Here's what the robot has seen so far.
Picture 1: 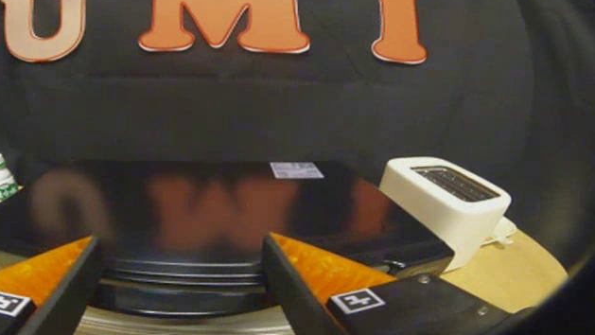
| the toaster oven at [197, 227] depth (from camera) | 19.5 centimeters |
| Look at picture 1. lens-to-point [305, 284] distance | 11.4 centimeters |
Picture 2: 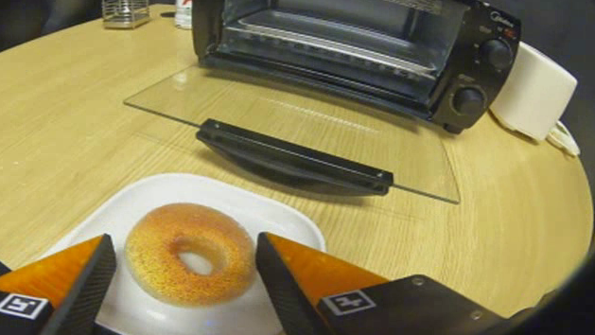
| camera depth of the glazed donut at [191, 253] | 15.1 centimeters |
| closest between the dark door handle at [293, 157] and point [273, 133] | the dark door handle at [293, 157] |
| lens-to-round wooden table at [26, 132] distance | 20.6 centimeters |
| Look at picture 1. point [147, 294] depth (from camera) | 14.4 centimeters |
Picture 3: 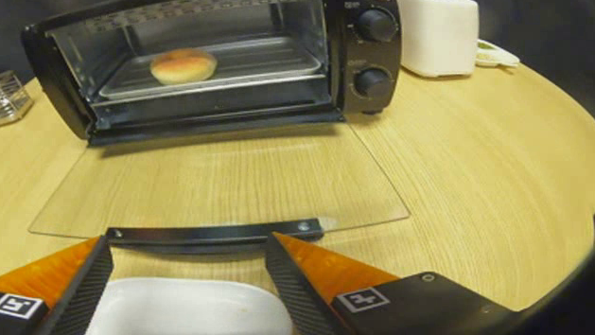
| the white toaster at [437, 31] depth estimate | 34.6 centimeters |
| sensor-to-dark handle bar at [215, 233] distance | 20.1 centimeters |
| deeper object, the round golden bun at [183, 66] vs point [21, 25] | point [21, 25] |
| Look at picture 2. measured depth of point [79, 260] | 9.9 centimeters |
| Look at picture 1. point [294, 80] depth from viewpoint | 61.8 centimeters |
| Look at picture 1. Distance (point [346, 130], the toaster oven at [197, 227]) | 54.1 centimeters |
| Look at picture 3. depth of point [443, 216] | 23.1 centimeters |
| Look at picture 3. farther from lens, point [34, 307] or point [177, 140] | point [177, 140] |
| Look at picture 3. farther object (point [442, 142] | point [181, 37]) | point [181, 37] |
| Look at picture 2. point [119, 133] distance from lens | 23.9 centimeters |
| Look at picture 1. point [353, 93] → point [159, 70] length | 41.6 centimeters |
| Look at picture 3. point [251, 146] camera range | 30.2 centimeters |
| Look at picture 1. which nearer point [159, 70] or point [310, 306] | point [310, 306] |
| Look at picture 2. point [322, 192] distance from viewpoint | 23.0 centimeters |
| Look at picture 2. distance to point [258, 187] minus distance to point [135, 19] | -22.7 centimeters |
